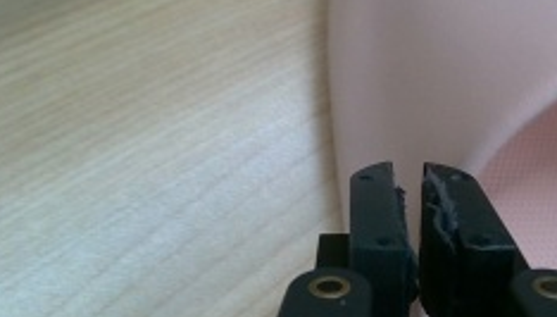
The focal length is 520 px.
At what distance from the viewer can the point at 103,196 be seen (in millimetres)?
140

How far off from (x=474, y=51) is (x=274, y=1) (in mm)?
89

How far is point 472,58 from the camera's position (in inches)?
3.67

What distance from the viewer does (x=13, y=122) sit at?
144mm

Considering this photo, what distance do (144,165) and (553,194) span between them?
0.409 feet

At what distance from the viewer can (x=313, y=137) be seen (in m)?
0.154

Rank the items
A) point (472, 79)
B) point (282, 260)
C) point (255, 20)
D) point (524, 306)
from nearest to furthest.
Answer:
point (524, 306) → point (472, 79) → point (282, 260) → point (255, 20)

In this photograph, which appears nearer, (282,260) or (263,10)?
(282,260)

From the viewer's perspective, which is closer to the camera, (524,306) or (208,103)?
(524,306)

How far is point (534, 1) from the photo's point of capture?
8.8 cm

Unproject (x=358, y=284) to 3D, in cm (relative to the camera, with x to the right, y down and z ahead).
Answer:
(1.1, 1.8, 7.0)

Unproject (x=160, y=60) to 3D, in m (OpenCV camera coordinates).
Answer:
(-0.032, -0.027, 0.156)

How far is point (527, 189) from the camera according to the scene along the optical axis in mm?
157

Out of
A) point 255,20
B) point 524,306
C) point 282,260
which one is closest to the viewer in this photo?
point 524,306

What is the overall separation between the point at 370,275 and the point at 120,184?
0.283 feet

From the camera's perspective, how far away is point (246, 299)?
0.135m

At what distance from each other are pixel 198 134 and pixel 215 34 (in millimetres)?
33

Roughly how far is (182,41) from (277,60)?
0.091 ft

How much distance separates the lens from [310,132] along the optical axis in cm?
15.4

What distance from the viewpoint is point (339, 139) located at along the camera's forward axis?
151mm

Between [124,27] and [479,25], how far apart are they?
4.06 inches

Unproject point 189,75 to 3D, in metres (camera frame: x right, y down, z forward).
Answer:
(-0.025, -0.023, 0.155)

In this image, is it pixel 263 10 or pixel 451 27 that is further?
pixel 263 10
